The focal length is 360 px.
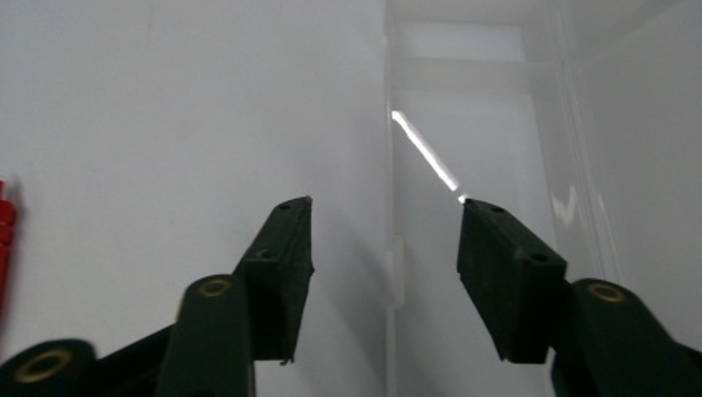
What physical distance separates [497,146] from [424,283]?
0.07 meters

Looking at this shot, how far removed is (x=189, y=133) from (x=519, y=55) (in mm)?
156

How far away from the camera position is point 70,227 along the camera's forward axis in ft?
0.46

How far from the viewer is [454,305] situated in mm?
132

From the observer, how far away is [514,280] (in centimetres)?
7.1

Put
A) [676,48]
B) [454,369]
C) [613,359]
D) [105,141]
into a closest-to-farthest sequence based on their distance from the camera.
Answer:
[613,359] → [454,369] → [105,141] → [676,48]

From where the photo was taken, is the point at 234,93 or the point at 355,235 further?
the point at 234,93

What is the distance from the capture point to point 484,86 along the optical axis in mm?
164

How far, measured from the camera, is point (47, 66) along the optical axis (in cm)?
16.5

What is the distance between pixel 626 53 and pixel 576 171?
2.86 inches

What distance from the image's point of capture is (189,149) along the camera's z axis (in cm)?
15.1

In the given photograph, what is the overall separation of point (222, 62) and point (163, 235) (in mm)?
84

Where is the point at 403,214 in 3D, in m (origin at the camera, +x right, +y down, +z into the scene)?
(0.021, 0.006, 0.143)

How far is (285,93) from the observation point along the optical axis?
0.16 metres

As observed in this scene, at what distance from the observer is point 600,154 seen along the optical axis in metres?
0.15

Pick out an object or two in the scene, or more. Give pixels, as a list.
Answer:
- clear plastic box (464, 124)

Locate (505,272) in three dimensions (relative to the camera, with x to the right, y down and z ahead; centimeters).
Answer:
(3.2, 1.5, 7.5)

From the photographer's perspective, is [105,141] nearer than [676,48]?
Yes
